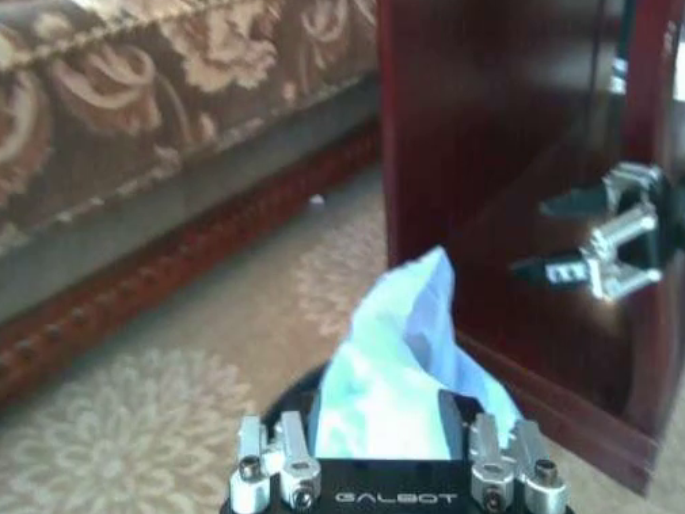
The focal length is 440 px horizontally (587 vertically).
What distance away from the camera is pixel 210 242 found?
35.63 inches

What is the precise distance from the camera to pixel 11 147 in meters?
0.587

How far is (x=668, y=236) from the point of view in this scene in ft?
1.180

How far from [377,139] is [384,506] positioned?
3.734ft

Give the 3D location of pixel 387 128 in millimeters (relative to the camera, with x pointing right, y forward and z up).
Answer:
(71, 698, 152)

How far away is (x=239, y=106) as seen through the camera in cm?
80.3

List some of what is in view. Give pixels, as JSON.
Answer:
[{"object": "bag", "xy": [394, 370]}]

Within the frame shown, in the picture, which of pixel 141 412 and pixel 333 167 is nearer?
pixel 141 412

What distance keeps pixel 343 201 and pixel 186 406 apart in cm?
64.1

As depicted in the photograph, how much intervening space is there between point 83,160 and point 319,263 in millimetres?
522

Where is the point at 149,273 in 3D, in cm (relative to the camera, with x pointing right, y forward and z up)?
(-35.3, 82.7, -2.3)

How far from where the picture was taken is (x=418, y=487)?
0.420 ft

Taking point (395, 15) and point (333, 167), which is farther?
point (333, 167)

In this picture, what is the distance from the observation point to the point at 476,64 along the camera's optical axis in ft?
2.693

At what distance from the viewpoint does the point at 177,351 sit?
2.845ft

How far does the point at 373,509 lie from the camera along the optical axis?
120 mm

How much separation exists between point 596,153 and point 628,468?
77.1 centimetres
